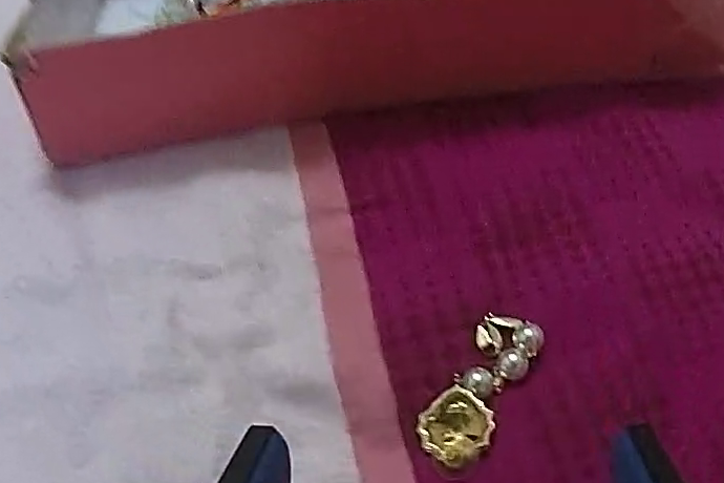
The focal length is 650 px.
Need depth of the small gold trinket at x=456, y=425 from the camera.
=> 14.6 cm
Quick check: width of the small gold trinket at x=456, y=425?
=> 1.8 cm
